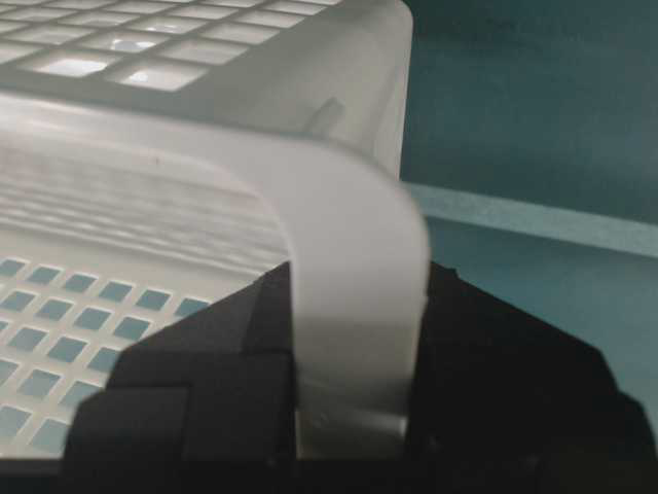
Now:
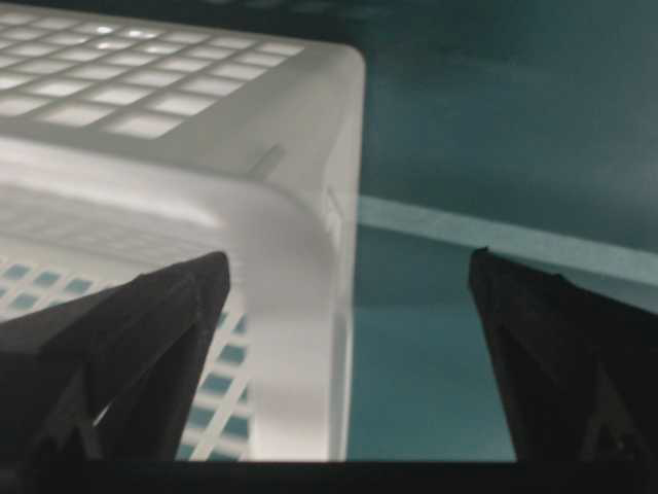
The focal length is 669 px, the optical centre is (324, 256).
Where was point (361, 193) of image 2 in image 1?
[401, 178]
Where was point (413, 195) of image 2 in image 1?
[460, 180]
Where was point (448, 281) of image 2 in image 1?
[497, 270]
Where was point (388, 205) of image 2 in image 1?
[432, 191]
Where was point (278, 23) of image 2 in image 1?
out of view
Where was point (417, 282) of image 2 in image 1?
[464, 272]
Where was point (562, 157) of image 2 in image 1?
[628, 135]
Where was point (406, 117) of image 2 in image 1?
[454, 96]
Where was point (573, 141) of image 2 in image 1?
[640, 117]
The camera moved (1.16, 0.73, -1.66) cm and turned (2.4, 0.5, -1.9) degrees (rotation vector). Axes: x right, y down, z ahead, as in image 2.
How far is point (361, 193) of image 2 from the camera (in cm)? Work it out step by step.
Same point in image 1: (401, 178)
Lens distortion: small
Without the rotation = (401, 178) rotated by (-2.4, -0.5, 1.9) degrees = (397, 209)
Parallax in x = 397 - 361 = 36 px
Pixels from centre = 397 - 324 = 73 px
Depth = (focal length * move right - pixels from centre * move ahead) / parallax = (669 * 1.16 - 73 * (-1.66)) / 36 = (776.04 - (-121.18)) / 36 = 897.22 / 36 = 24.9 cm
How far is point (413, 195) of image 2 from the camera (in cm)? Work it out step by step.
Same point in image 1: (460, 180)
Lens distortion: small
Without the rotation = (460, 180) rotated by (-2.4, -0.5, 1.9) degrees = (455, 213)
Parallax in x = 455 - 413 = 42 px
Pixels from centre = 455 - 324 = 131 px
Depth = (focal length * move right - pixels from centre * move ahead) / parallax = (669 * 1.16 - 131 * (-1.66)) / 42 = (776.04 - (-217.46)) / 42 = 993.5 / 42 = 23.7 cm
